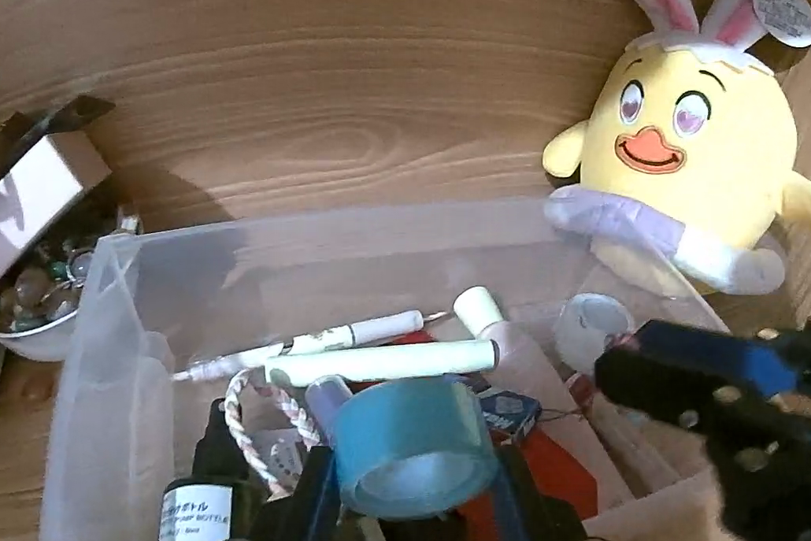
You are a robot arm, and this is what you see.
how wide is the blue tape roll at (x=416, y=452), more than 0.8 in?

Yes.

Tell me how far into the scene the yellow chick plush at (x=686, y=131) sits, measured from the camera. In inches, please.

~8.8 in.

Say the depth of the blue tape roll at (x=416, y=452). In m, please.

~0.098 m.

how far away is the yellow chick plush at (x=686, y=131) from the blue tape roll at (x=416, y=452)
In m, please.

~0.241 m.

